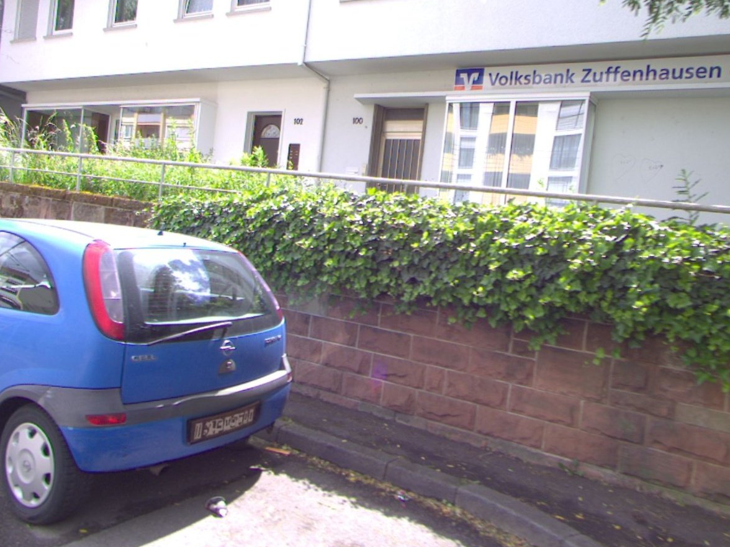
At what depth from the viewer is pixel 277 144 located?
1395cm

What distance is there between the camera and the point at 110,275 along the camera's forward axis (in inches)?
123

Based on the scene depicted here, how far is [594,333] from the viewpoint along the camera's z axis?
404 cm

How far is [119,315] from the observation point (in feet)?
10.1

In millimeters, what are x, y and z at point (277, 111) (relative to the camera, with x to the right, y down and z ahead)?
(-1928, -3453, 13652)

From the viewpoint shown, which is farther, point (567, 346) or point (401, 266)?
point (401, 266)

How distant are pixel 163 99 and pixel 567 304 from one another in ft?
46.4

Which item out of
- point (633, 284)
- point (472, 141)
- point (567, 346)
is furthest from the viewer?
point (472, 141)

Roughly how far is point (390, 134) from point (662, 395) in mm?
9250

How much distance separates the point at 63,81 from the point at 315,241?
14.7 metres

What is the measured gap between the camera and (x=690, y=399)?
373 centimetres

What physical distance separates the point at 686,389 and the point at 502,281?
130 centimetres

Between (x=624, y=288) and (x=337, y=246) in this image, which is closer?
(x=624, y=288)

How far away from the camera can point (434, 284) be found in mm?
4441

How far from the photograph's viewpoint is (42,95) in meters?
18.6

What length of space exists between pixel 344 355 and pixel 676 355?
2534 mm

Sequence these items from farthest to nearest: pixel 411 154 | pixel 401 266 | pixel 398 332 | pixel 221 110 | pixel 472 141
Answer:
pixel 221 110 → pixel 411 154 → pixel 472 141 → pixel 398 332 → pixel 401 266

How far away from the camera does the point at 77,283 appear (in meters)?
3.10

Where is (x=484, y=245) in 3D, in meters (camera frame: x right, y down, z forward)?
(0.85, -0.19, 4.30)

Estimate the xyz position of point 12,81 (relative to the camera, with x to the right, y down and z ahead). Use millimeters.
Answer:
(-9965, -5238, 17753)

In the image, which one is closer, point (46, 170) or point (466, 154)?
point (46, 170)

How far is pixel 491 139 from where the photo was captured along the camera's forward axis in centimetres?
1096

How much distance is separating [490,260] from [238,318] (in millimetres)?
1748
